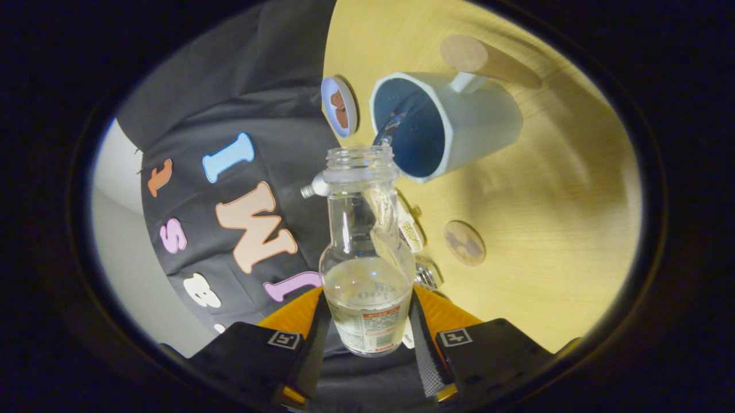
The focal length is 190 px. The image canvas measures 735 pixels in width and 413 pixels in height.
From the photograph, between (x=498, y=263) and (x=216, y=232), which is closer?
(x=498, y=263)

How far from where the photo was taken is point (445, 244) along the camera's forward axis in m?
0.32

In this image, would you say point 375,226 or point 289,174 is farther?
point 289,174

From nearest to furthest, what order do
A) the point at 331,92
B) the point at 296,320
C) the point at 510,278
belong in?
the point at 296,320, the point at 510,278, the point at 331,92

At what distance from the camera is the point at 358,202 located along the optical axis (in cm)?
9.2

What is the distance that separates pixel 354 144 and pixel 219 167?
2.263 ft

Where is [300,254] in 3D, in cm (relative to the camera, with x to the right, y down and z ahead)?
(-30.2, 19.3, 72.6)

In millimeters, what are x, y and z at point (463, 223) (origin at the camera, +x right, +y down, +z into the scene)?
(133, 17, 254)

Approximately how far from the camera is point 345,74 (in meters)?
0.32

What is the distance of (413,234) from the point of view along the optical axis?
36.1 centimetres

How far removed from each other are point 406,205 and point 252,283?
0.79m

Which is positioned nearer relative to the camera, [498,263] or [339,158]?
[339,158]

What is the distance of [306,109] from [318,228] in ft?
2.08

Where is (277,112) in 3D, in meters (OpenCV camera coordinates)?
(-0.455, -0.554, 0.678)

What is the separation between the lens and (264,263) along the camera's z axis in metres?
0.69

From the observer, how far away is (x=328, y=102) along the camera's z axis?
1.493 ft

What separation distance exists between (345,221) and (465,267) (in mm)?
280

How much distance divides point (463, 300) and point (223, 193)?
987 mm

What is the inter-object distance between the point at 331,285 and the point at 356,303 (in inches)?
0.75

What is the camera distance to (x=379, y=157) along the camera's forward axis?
3.52 inches

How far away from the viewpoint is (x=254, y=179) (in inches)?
26.90

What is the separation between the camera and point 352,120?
14.67 inches

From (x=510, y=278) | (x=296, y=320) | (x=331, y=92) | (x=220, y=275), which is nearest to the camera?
(x=296, y=320)
